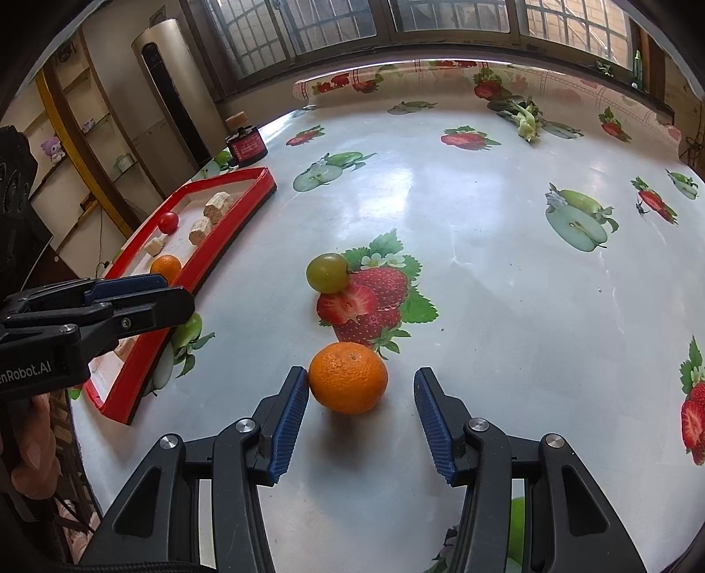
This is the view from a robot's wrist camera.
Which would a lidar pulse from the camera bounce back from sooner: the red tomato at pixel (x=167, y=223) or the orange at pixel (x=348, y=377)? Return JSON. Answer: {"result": "the orange"}
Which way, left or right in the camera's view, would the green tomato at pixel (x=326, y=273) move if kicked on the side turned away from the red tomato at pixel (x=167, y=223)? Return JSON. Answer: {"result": "left"}
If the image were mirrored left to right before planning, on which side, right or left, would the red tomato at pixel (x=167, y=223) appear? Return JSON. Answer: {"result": "right"}
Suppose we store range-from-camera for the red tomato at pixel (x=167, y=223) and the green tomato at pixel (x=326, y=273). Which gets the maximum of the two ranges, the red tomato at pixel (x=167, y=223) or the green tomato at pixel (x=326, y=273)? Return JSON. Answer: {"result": "the red tomato"}
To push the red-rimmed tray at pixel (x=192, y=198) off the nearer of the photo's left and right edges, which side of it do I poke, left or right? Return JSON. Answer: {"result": "right"}
